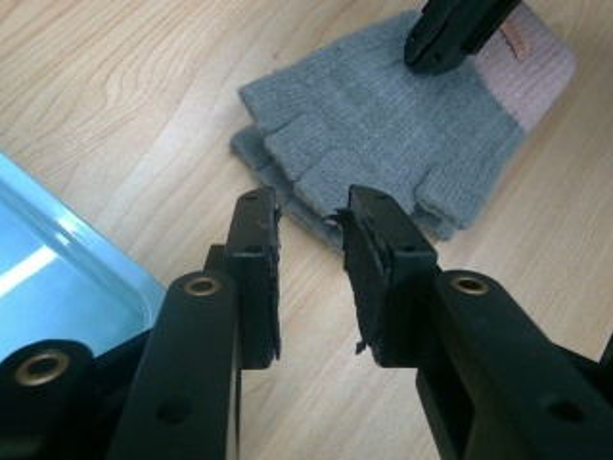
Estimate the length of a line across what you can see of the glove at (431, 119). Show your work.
Physical span ≈ 16.9 cm
Edge pixels: (284, 193), (570, 50)
Span in pixels = √((570 − 284)² + (193 − 50)²) = 320 px
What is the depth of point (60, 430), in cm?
5.1
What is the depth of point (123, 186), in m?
0.196
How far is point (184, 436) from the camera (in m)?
0.048
